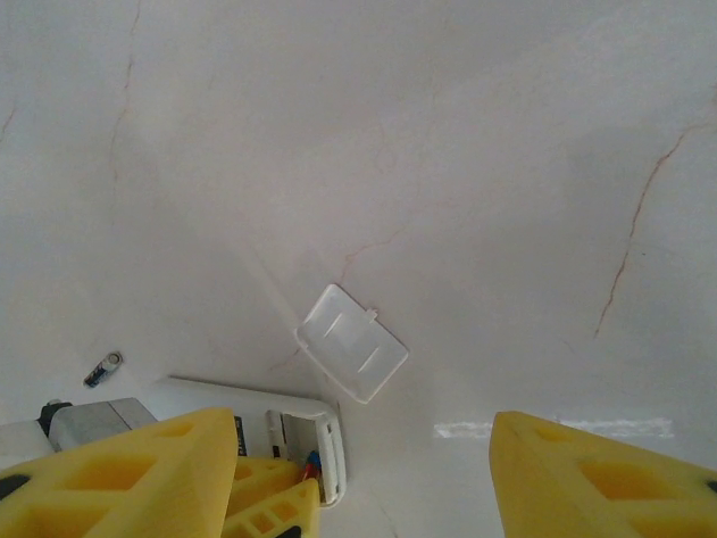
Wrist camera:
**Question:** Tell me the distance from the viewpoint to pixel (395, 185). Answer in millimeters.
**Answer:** about 183 mm

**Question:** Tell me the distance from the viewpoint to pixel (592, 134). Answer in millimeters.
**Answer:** about 146 mm

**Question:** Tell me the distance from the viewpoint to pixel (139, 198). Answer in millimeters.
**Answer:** about 259 mm

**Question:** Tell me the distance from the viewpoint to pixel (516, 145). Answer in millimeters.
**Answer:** about 158 mm

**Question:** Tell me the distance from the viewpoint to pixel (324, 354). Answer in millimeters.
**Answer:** about 218 mm

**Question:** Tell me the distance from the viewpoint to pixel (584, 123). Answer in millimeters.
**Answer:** about 147 mm

